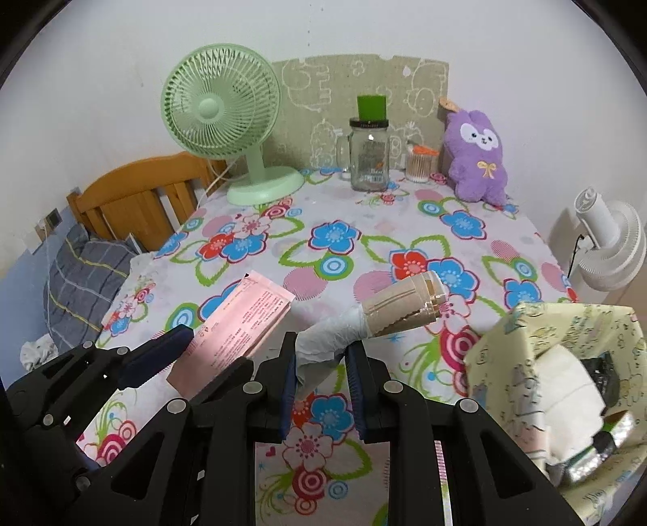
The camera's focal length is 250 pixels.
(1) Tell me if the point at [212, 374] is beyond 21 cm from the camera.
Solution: No.
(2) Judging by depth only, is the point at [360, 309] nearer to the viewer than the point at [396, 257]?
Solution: Yes.
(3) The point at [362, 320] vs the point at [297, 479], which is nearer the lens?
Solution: point at [362, 320]
